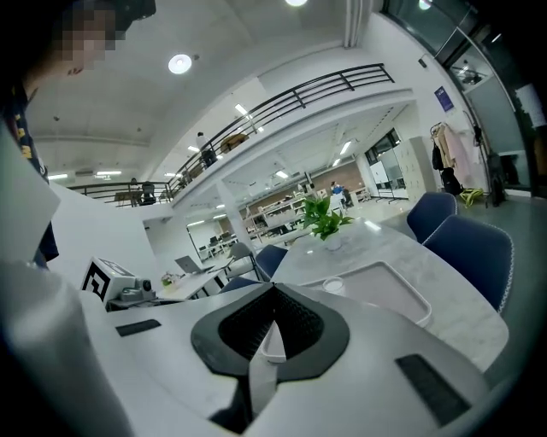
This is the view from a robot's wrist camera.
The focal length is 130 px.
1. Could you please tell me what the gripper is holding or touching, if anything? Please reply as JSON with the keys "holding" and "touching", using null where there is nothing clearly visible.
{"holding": null, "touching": null}
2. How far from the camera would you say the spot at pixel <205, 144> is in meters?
3.24
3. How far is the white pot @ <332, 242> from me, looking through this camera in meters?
0.65
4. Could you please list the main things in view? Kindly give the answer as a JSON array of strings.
["potted plant", "white cup", "tray", "tables", "blue chairs", "clothes on a rack", "balcony railing", "ceiling lights", "box with a black-and-white marker", "gripper"]
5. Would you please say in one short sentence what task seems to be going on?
The gripper seems to be positioned near a table with a tray and a cup on it, but the exact task isn't clear.
